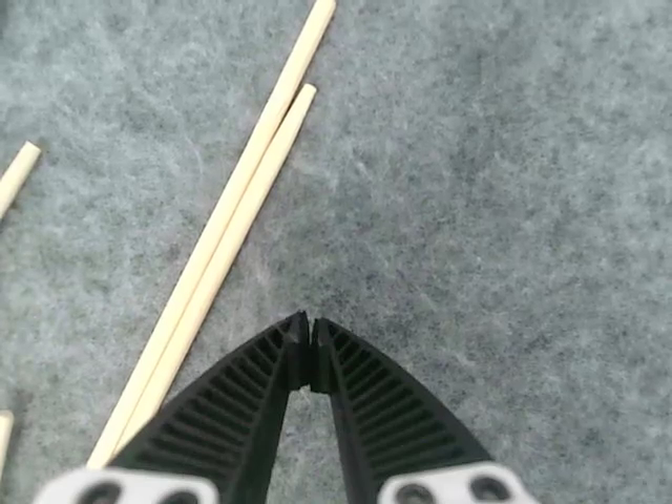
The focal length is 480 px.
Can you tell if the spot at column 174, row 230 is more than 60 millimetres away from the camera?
Yep

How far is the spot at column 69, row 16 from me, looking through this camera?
About 143 millimetres from the camera.

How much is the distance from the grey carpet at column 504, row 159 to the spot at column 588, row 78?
Around 32 millimetres.

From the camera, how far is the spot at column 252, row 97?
It's 138 millimetres away.

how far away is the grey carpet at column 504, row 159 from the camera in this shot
That's 133 millimetres.

